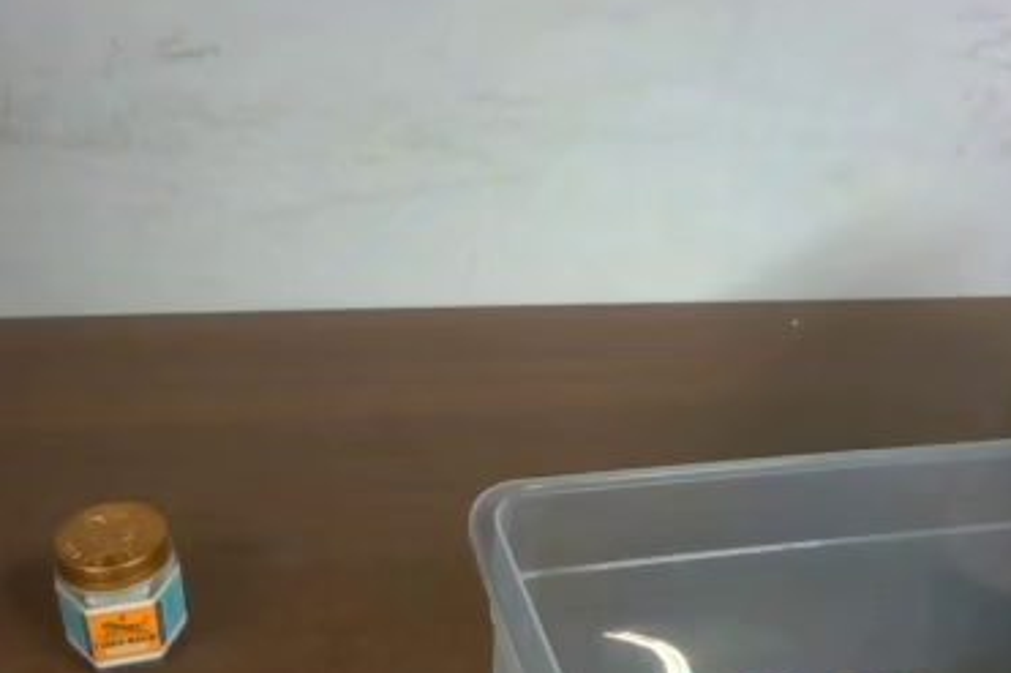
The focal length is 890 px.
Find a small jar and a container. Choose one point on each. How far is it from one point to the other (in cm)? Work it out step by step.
Small jar: at (121, 578), depth ≈ 30.5 cm
Container: at (715, 592), depth ≈ 29.6 cm
Difference in the image plane ≈ 20.2 cm
Depth difference = 30.5 - 29.6 = 0.9 cm
Distance = √(difference in the image plane² + depth difference²) = √(20.2² + 0.9²) = 20.2 cm
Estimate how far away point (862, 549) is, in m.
0.302
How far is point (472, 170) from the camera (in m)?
0.595
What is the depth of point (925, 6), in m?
0.590
